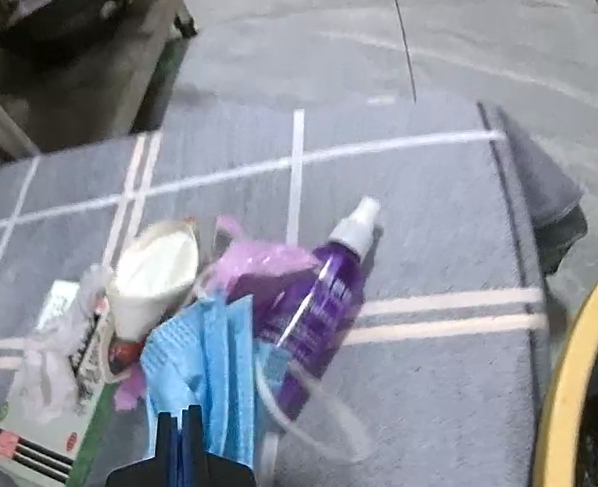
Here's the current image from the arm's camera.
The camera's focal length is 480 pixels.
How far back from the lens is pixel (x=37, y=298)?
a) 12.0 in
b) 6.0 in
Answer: a
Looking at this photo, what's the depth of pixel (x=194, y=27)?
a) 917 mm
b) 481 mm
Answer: a
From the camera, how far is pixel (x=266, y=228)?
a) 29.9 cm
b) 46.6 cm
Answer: a
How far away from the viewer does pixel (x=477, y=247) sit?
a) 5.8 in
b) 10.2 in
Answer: b
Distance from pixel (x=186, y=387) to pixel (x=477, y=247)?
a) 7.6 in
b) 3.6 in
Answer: a
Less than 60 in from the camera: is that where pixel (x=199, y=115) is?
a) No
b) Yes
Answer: b
